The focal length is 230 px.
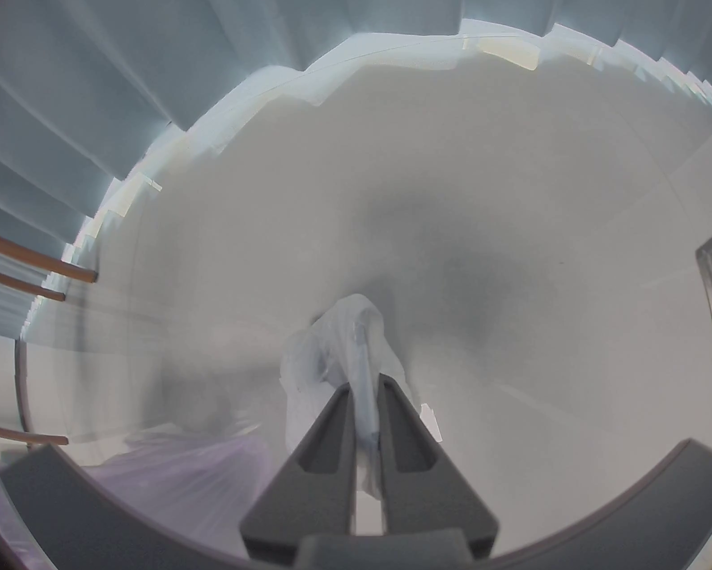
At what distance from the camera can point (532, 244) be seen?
0.162 m

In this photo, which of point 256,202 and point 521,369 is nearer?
point 521,369

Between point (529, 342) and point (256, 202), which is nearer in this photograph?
point (529, 342)

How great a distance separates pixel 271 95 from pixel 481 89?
32.6 cm

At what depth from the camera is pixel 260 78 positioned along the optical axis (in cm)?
29.8

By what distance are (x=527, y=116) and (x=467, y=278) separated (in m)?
0.221

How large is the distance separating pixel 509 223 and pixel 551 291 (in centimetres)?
6.9

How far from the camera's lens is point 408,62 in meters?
0.248

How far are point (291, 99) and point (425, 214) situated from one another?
0.291m

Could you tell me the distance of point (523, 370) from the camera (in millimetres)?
146

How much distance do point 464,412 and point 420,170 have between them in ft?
0.708

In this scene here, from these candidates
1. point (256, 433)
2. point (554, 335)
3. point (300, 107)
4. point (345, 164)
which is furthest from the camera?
point (300, 107)

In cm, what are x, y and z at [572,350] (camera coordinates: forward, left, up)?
(13.7, -17.1, -5.7)

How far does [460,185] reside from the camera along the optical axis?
0.190 m

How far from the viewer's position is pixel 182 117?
0.264 meters

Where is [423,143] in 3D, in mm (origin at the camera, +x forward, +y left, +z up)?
(209, -70, 148)

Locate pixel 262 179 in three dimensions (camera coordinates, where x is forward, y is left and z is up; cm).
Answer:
(25.4, 11.6, 12.6)

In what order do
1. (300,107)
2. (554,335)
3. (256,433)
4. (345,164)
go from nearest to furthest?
(554,335) < (256,433) < (345,164) < (300,107)

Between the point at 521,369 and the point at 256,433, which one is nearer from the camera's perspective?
the point at 521,369

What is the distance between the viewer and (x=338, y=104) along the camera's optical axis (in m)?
0.255

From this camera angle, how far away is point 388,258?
7.59 inches

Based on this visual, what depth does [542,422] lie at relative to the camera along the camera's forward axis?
133 millimetres

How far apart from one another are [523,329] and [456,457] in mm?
112
